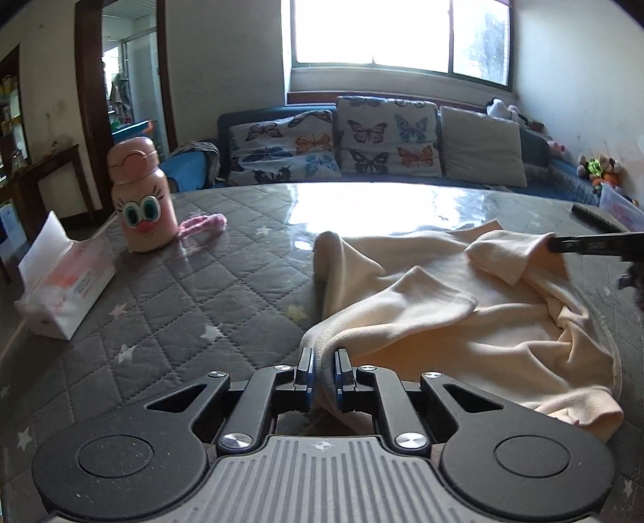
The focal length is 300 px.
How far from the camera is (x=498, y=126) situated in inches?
58.61

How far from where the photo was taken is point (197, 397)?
7.8 centimetres

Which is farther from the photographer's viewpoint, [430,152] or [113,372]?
[430,152]

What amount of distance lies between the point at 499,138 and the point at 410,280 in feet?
6.141

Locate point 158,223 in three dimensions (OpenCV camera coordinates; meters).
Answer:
(-0.216, -0.076, 0.341)

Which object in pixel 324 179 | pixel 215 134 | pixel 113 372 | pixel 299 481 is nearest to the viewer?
pixel 299 481

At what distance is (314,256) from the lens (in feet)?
0.965

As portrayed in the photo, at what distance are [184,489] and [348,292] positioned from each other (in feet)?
0.695

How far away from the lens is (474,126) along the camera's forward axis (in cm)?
149.8

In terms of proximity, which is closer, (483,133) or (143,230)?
(143,230)

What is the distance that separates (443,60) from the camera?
196.7 cm

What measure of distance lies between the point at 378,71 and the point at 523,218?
2.237m

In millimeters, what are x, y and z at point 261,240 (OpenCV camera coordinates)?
(-79, -53, 367)

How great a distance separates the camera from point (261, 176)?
1440 millimetres

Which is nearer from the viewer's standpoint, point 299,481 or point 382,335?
point 299,481

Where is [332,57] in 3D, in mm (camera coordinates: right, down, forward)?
(67, -1910, 2010)

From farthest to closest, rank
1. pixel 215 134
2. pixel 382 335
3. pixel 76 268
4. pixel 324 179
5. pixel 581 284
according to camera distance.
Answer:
pixel 215 134 → pixel 324 179 → pixel 581 284 → pixel 76 268 → pixel 382 335

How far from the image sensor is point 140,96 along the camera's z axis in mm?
2803

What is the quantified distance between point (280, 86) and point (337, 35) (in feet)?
3.253

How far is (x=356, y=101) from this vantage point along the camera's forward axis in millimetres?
1483

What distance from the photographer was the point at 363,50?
6.471 feet

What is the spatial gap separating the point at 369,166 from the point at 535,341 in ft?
5.093

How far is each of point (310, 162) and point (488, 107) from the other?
4.767 feet
